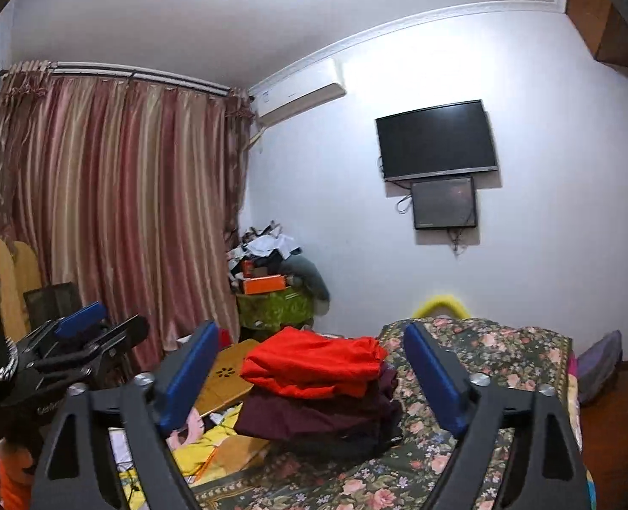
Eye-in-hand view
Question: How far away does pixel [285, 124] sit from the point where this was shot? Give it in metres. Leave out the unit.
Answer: 2.00

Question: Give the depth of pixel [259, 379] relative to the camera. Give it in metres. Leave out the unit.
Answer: 0.43

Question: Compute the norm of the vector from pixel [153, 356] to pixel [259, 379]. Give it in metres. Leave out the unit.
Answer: 1.31

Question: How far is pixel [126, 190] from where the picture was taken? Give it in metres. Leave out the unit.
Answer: 1.33

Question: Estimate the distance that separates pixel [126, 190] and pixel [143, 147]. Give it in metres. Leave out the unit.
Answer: 0.36

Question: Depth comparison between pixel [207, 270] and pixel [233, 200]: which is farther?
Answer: pixel [233, 200]

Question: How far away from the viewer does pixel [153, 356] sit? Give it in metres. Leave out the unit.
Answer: 1.30

